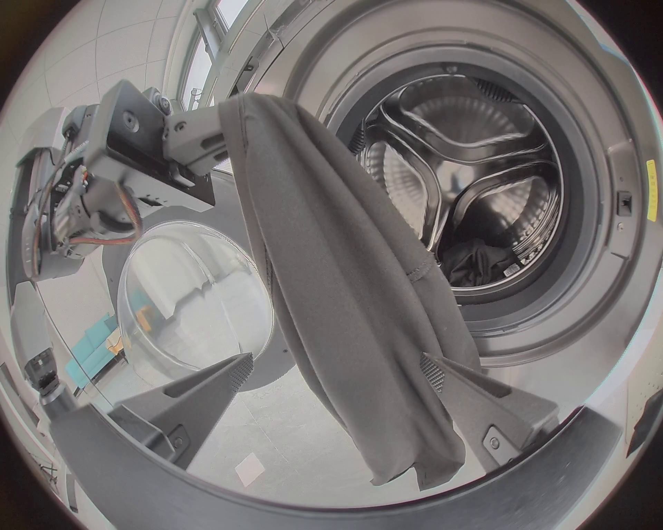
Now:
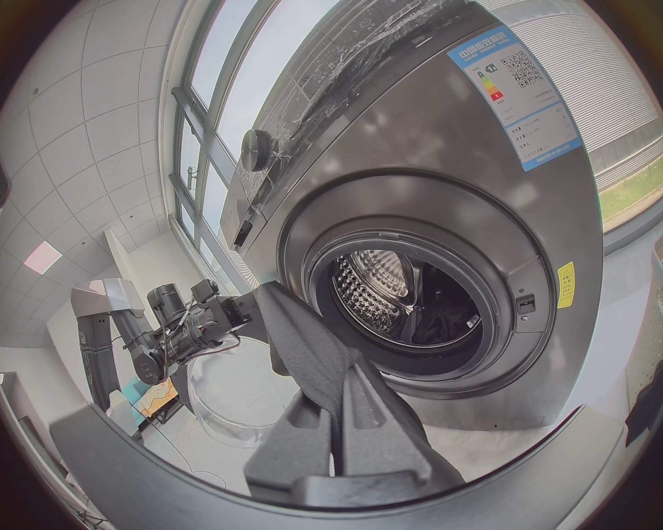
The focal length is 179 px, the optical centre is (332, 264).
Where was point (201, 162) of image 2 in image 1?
[208, 84]
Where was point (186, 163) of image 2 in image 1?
[191, 86]
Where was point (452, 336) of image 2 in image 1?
[488, 283]
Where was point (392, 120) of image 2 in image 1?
out of view
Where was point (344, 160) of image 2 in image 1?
out of view
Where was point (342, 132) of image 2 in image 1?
out of view
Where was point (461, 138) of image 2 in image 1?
out of view
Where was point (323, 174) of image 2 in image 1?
out of view
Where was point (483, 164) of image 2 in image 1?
out of view
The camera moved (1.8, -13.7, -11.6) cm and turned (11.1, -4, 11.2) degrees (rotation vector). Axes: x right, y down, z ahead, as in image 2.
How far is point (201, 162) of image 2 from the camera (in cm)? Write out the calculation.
Same point in image 1: (208, 84)
Lens distortion: too large to triangulate
Depth by eye ≈ 150.7 cm
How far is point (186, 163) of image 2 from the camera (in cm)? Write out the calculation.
Same point in image 1: (191, 86)
Lens distortion: too large to triangulate
Depth by eye ≈ 176.6 cm
